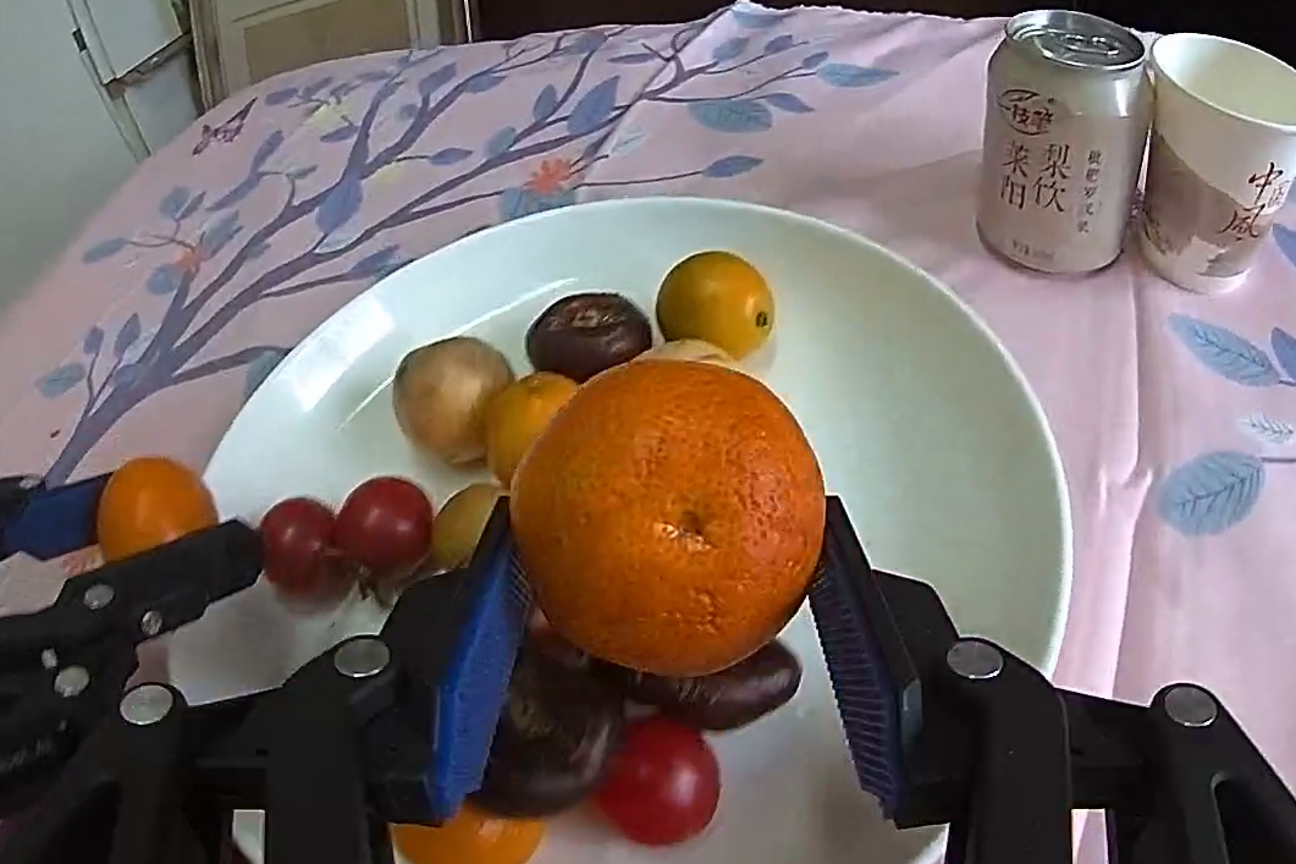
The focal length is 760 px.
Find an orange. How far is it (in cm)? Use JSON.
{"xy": [669, 499], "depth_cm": 9.5}
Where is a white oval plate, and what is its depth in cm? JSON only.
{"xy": [927, 433], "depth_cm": 21.0}
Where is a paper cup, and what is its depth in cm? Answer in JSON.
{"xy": [1240, 119], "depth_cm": 18.6}
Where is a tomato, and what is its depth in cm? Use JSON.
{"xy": [663, 786], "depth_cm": 13.4}
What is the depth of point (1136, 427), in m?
0.209
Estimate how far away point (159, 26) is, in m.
1.151
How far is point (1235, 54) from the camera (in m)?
0.222
